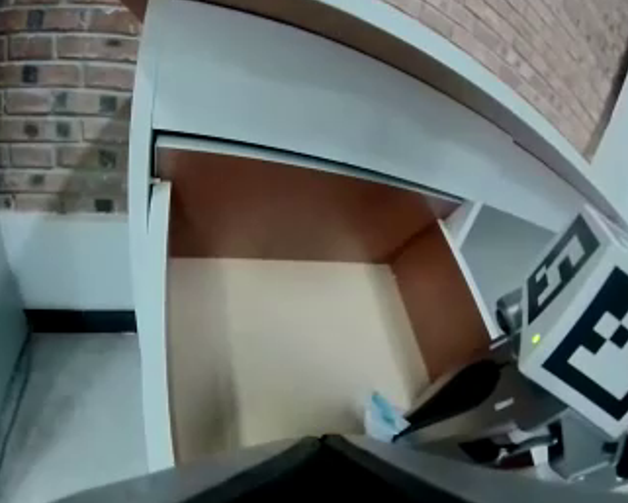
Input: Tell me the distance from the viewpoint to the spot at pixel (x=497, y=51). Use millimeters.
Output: 786 mm
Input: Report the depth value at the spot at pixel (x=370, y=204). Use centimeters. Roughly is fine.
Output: 29 cm
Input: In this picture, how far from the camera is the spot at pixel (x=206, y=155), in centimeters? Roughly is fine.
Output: 20 cm
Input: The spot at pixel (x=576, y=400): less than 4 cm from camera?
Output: no
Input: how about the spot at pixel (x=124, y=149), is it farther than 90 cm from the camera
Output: no
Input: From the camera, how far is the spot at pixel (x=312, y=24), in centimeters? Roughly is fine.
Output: 15 cm
